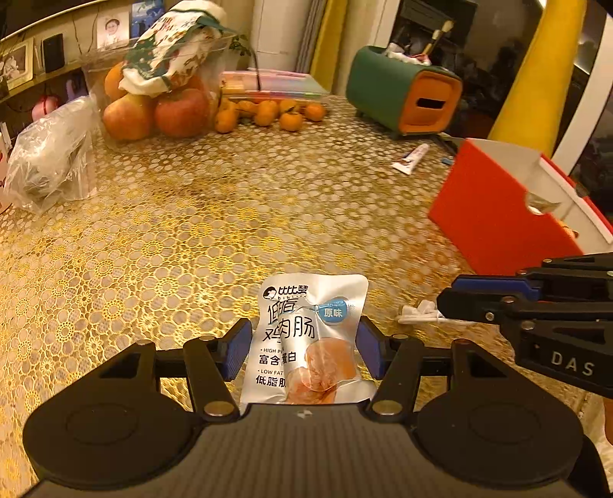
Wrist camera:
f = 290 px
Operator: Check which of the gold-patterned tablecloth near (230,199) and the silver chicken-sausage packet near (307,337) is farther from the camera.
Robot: The gold-patterned tablecloth.
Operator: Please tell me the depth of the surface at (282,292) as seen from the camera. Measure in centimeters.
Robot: 16.4cm.
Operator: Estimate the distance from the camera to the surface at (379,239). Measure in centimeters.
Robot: 28.1cm.
